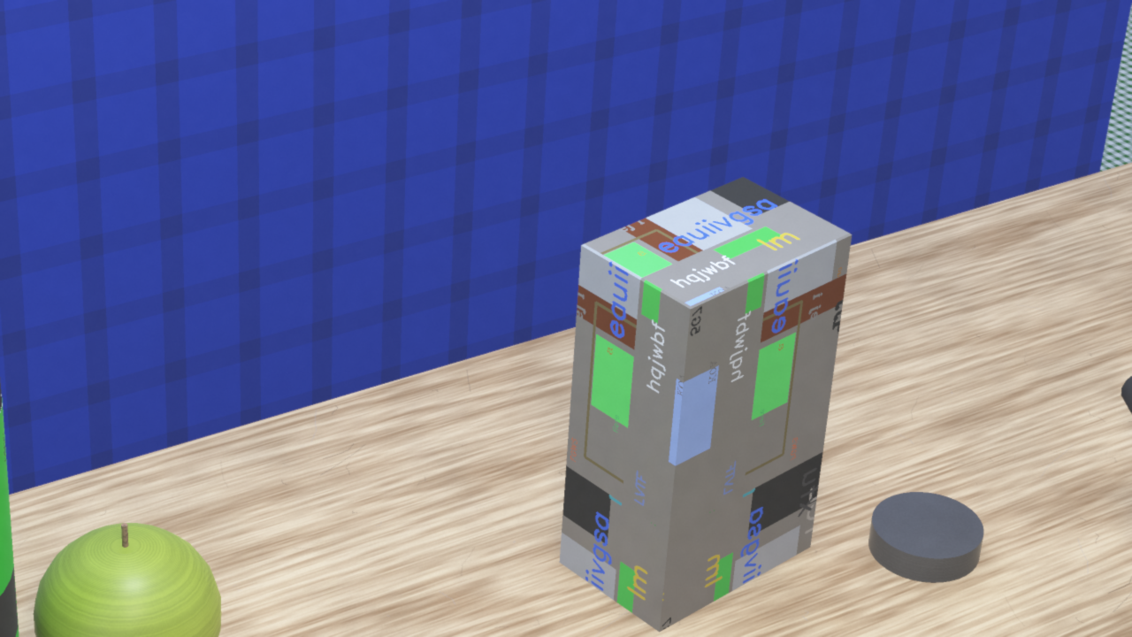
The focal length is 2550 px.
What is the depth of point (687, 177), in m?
1.658
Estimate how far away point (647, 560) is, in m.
1.075
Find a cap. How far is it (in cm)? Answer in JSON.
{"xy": [926, 537], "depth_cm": 113.2}
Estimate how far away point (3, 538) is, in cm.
94.6
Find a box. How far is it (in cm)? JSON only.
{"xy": [699, 398], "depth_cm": 103.2}
